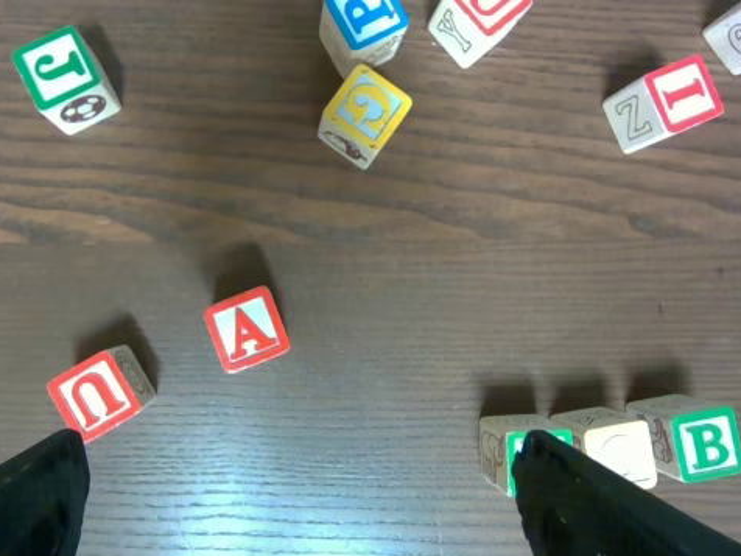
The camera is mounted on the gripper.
end effector tip to the cube near (368, 108) distance (m)	0.170
remaining stroke from the fingertips to the block near (61, 70) (m)	0.163
L/R of the block near (61, 70) w.r.t. gripper	left
